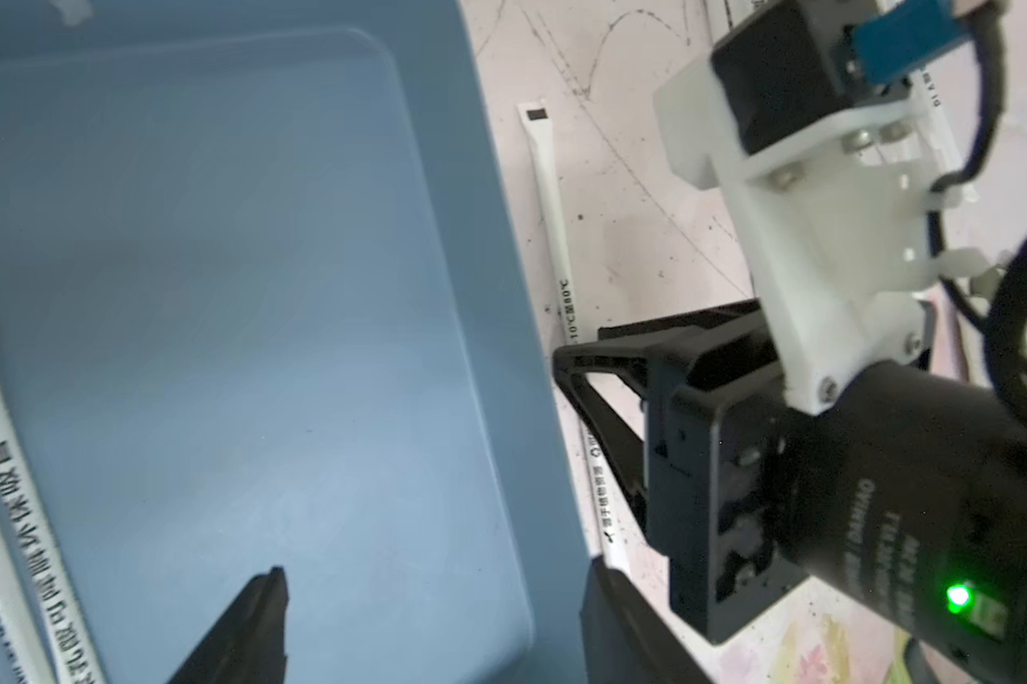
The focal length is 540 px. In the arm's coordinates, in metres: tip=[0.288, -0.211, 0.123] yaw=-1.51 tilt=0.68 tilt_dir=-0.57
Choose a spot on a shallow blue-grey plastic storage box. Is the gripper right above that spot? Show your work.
Shallow blue-grey plastic storage box: pixel (214, 167)
Going straight down, the gripper lands at: (315, 474)
Offset right in the picture ≈ -0.034 m
Offset up in the picture ≈ 0.096 m
Picture right, in the arm's axes = (cos(yaw), sin(yaw)) = (cos(-1.51), sin(-1.51)) = (0.061, -0.998)
Picture up, in the arm's axes = (-sin(yaw), cos(yaw)) = (0.998, 0.061)
Move = offset right * picture right + offset up * picture up = -0.034 * (0.061, -0.998) + 0.096 * (0.998, 0.061) = (0.094, 0.040) m
Goal = tip + move = (0.288, -0.211) + (0.094, 0.040) = (0.382, -0.171) m
Length of the move = sqrt(0.094^2 + 0.040^2) = 0.102 m
Lined up (within 0.02 m)? 0.102 >= 0.02, so no
